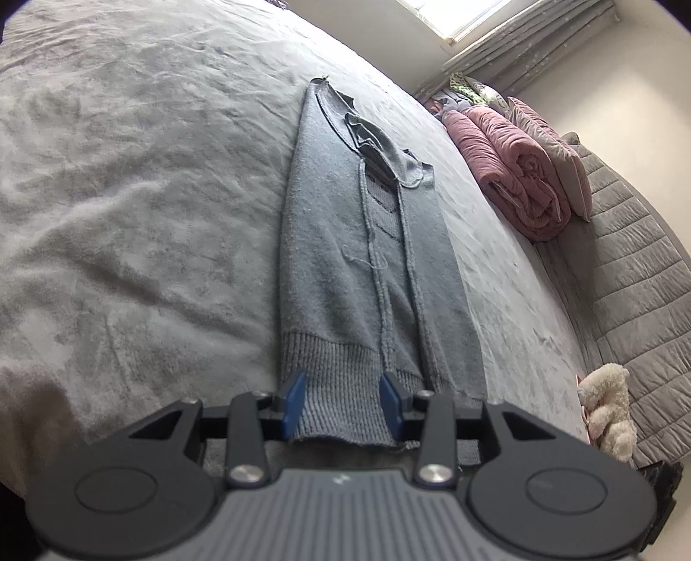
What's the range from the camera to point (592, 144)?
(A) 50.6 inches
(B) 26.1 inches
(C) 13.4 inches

A

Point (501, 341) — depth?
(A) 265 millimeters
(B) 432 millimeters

B

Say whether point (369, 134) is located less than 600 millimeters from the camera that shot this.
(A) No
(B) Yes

B

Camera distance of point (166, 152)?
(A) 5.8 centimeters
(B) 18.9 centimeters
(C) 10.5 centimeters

B

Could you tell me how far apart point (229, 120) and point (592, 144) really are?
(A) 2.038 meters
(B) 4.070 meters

A

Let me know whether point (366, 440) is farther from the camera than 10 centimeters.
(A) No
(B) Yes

B

